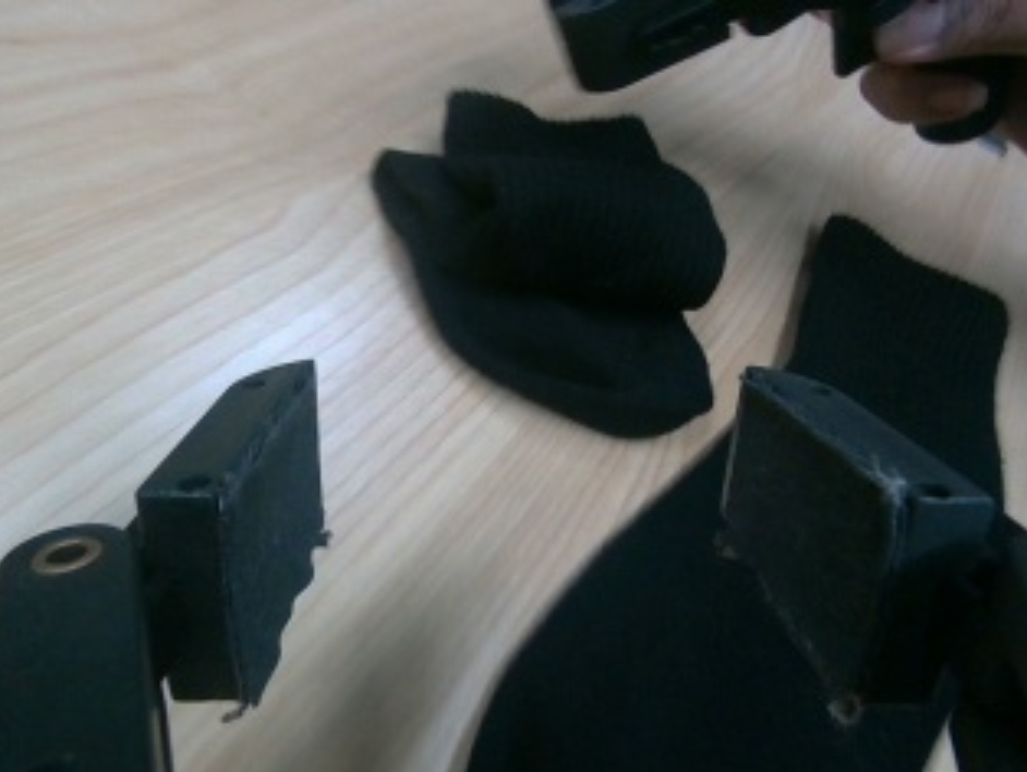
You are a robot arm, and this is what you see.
Measured across, the dark fabric @ 560,233 comes to 0.086 metres.
